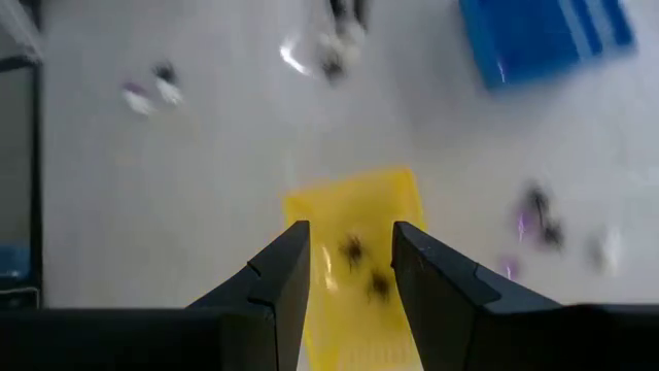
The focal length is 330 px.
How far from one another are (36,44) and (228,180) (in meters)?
0.334

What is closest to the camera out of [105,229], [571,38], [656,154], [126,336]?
[126,336]

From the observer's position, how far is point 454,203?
12.74 inches

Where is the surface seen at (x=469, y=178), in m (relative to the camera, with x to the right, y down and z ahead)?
(0.138, -0.005, 0.326)

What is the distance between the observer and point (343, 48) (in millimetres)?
373

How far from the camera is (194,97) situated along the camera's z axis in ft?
1.278

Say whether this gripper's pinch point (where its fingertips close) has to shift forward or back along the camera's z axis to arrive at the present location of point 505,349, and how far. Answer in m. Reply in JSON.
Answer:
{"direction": "back", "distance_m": 0.055}

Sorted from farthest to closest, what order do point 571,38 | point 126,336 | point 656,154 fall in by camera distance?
point 571,38
point 656,154
point 126,336

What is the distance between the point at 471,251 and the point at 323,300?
146 millimetres

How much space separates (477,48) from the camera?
336mm

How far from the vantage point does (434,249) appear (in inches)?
3.32

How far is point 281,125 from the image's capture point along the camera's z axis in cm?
36.6

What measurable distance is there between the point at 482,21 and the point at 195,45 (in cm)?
31.9

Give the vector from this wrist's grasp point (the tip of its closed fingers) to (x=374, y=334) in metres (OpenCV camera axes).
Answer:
(0.032, 0.119, 0.197)

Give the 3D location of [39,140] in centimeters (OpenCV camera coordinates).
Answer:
(-35.7, -5.4, 41.0)

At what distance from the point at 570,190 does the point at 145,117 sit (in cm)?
45.9

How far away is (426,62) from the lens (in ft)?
1.169

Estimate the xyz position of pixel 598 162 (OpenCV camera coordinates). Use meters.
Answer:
(0.255, -0.020, 0.312)

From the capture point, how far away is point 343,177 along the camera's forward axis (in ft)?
1.131

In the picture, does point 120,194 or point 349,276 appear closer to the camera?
point 349,276

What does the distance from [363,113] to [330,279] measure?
0.173 m

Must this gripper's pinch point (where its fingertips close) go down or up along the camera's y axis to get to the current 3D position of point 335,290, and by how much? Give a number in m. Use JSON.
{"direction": "down", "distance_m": 0.083}

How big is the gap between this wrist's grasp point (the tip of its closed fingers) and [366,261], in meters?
0.221

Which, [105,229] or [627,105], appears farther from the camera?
[105,229]

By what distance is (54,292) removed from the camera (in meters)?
0.368

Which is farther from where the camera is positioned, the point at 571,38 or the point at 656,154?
the point at 571,38

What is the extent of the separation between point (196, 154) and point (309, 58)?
16.7 centimetres
